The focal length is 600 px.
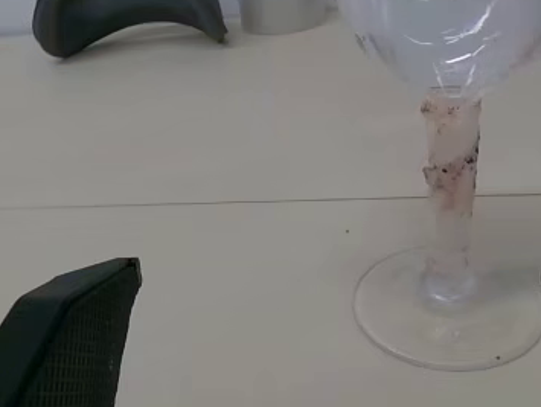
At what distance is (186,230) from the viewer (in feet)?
0.91

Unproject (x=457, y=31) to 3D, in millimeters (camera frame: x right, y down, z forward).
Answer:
(48, -44, 154)

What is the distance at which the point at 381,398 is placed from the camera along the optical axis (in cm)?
18.4

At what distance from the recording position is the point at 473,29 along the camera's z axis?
15.3cm

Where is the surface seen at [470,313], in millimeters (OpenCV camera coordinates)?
(71, 39, 209)

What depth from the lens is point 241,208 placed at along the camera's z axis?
28.9 cm

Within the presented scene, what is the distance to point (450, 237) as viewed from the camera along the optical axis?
19.9 centimetres

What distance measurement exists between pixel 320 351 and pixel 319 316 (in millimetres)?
18

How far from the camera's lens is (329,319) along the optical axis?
0.718 ft

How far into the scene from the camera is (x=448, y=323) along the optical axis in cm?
20.6

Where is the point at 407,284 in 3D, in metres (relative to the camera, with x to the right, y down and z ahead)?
(0.052, 0.031, 0.227)

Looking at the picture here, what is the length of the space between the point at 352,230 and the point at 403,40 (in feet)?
0.39

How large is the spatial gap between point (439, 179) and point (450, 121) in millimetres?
20

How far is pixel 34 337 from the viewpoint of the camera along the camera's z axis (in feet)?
0.22

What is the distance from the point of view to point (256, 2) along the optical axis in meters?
0.52

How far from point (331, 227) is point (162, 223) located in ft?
0.27
